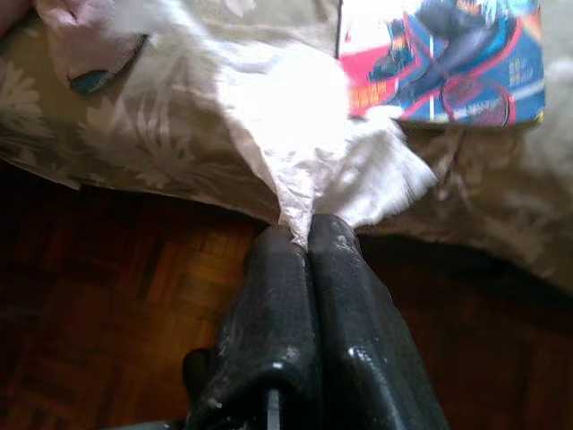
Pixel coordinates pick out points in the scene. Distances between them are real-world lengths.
(1) Point column 423, row 36 is how far from point column 534, row 184?
Solution: approx. 167mm
(2) What's the depth of point column 173, row 173 in this frame?
Solution: approx. 449mm
(3) Could you work out the distance between point column 337, row 39 and point column 173, row 173?
Solution: approx. 252mm
(4) Distance of point column 55, row 73 relative to point column 517, row 152?
Solution: approx. 432mm
(5) How far off is point column 261, row 121 from whoever took this picture?
Solution: approx. 109mm
(6) How far from the camera would you say point column 517, row 152 is?
Solution: approx. 312mm
(7) I'd like the distance from the camera to point column 534, row 184.
Solution: approx. 324mm
(8) Find the distance between point column 423, row 36 and the camera.
Solution: approx. 304mm
